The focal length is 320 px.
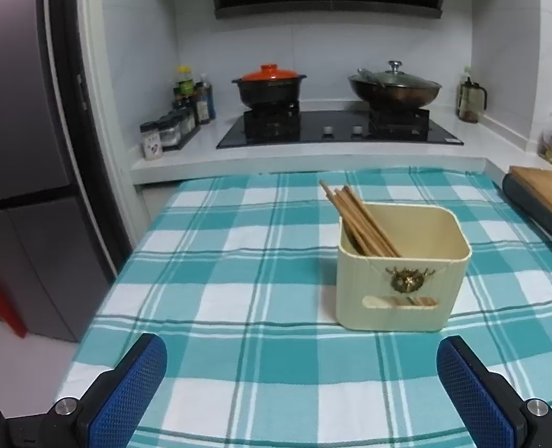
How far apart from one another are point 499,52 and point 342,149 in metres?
0.78

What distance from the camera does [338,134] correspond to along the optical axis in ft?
3.09

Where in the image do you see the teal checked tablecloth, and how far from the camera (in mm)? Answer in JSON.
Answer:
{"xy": [250, 307], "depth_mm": 455}

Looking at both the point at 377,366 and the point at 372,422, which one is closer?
the point at 372,422

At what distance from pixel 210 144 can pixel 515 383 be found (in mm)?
961

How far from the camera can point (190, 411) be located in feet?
1.04

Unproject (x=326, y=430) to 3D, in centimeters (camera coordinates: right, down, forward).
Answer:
(5.0, 21.5, 28.6)

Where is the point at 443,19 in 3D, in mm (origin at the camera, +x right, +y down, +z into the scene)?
(674, -880, 1025)

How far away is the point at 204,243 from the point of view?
2.000 feet

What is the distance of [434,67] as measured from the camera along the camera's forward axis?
1145mm

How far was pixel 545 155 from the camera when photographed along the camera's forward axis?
75.4 centimetres

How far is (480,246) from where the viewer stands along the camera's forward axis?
1.697 feet

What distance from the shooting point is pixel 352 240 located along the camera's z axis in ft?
1.38

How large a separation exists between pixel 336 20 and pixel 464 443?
1.36 metres

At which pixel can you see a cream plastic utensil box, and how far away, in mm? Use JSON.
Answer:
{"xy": [402, 268], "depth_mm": 333}

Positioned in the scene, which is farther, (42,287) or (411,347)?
(42,287)

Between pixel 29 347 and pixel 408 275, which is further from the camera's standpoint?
pixel 29 347

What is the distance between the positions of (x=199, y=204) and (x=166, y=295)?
303 millimetres

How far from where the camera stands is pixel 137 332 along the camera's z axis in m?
0.43
